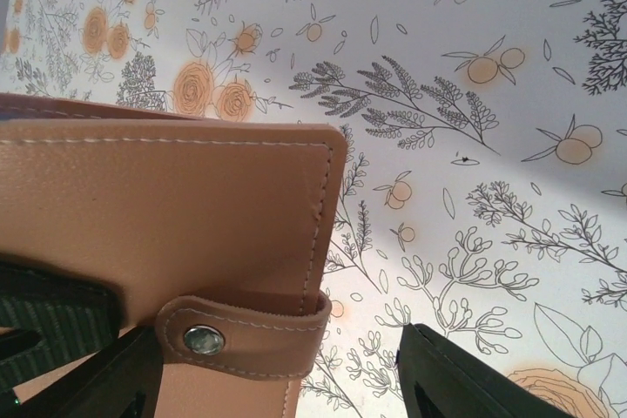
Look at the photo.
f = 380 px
Question: To get the tool pointing straight at the tan-pink leather card holder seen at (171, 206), which way do I go and by how much? Measure in centimetres.
Answer: 2.2 cm left and 4.2 cm up

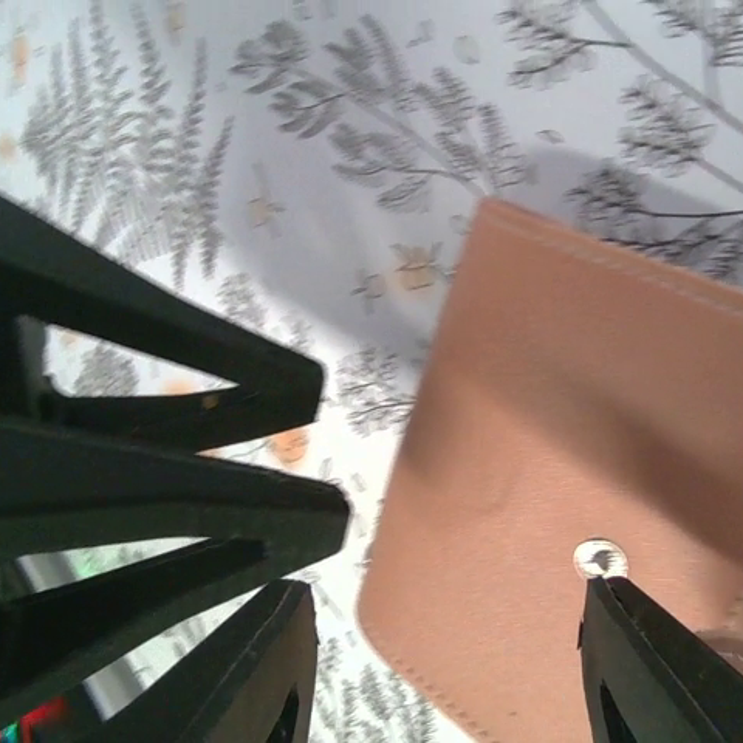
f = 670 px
Question: To get the tool pointing straight at the tan-pink leather card holder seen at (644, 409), which way do I go and by how much? Measure in centimetres.
Answer: 3.1 cm right and 1.8 cm up

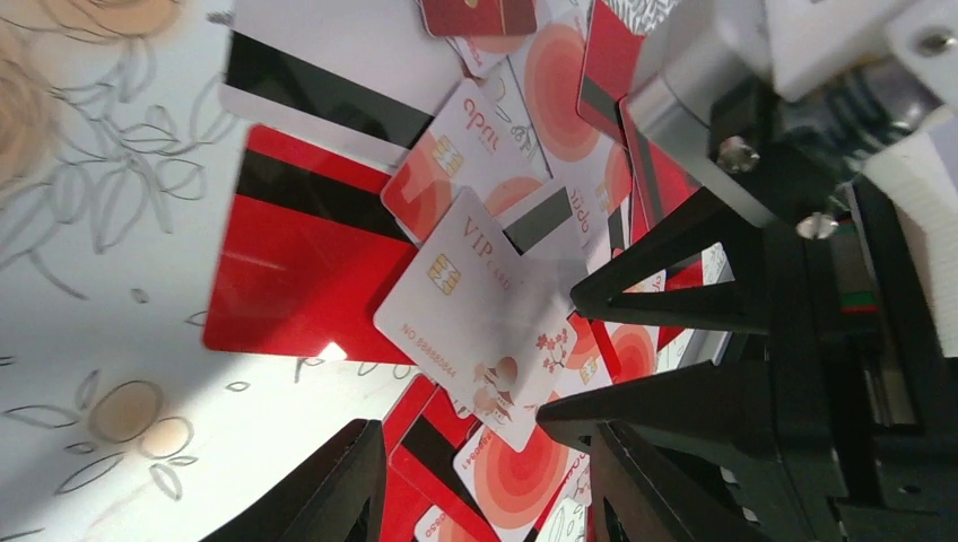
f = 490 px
Question: To get the tool pointing straight at the sleeved red card seen at (318, 253), which way do I go and by how much? Measure in centimetres.
Answer: 4.5 cm left and 2.1 cm up

